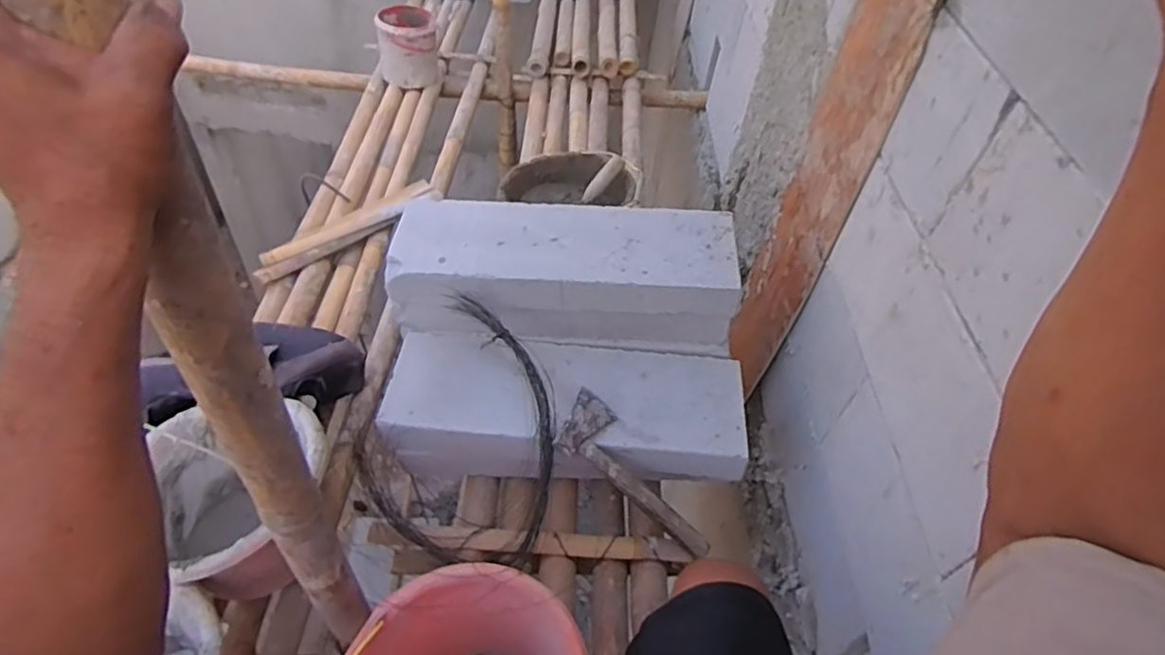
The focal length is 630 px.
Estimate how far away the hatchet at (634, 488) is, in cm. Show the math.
Edge pixels: (562, 426), (709, 544)
Actual span ≈ 30.5 cm
Apparent span = √((709 - 562)² + (544 - 426)²) = 189 px
Depth = focal length · actual span / apparent span = 630 · 30.5 / 189 = 101.7 cm
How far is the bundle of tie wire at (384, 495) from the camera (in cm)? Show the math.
Edge pixels: (457, 292), (457, 562)
Actual span ≈ 44.2 cm
Apparent span = 562 - 292 = 270 px
Depth = focal length · actual span / apparent span = 630 · 44.2 / 270 = 103.1 cm
